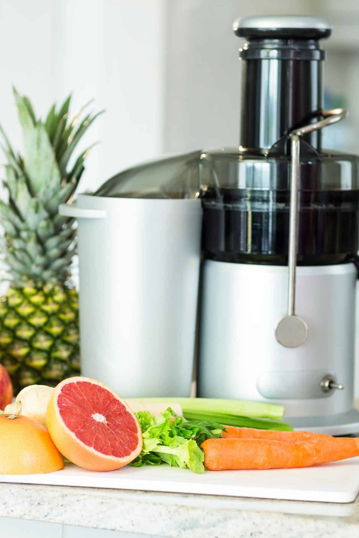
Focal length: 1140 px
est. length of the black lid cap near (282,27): 3.9 inches
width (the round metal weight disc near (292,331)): 1.3 inches
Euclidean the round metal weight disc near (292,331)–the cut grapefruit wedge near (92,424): 10.0 inches
